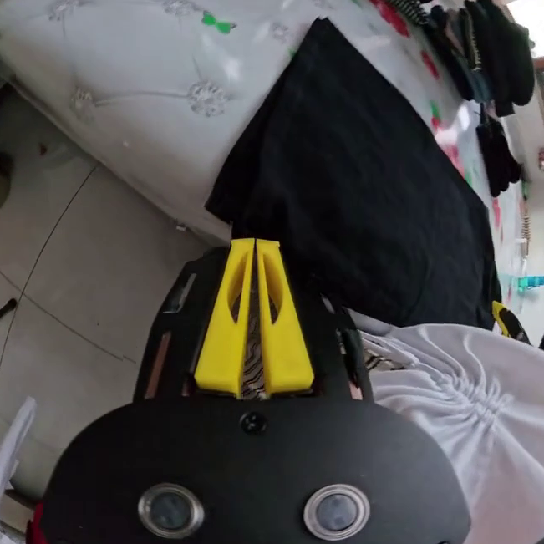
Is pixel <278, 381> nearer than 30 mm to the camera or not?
no

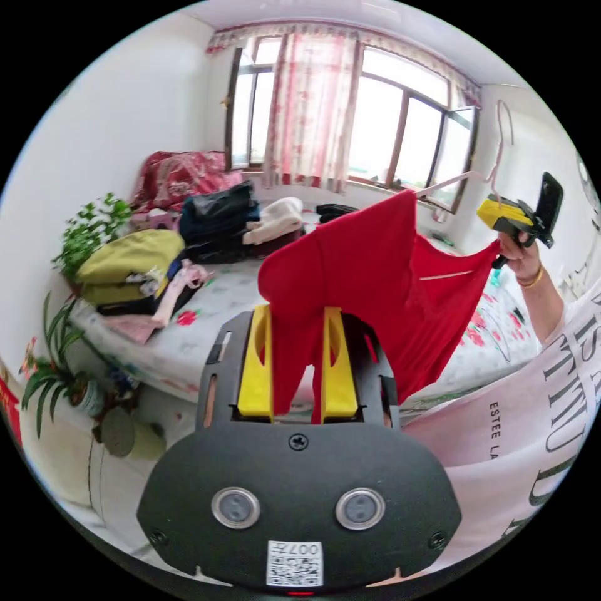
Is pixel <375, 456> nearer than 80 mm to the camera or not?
yes

